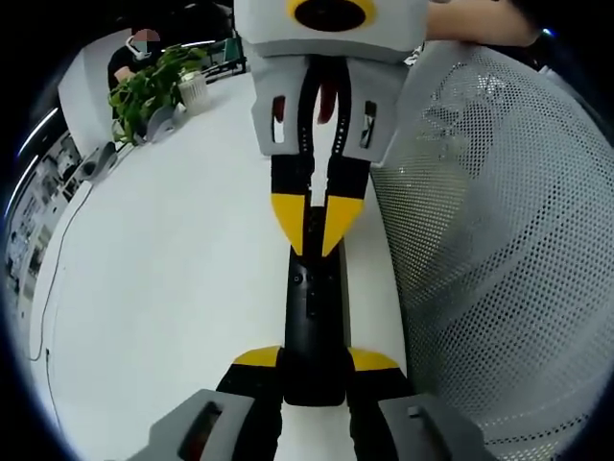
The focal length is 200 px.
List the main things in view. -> Grippers, black oblong object, mesh basket, plant, table, person
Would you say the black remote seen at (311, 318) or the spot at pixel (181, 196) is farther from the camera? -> the spot at pixel (181, 196)
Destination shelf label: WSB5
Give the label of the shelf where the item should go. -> The item should go to the shelf labelled WSB5.
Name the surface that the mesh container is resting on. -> The white table
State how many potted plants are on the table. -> There is one potted plant on the table.
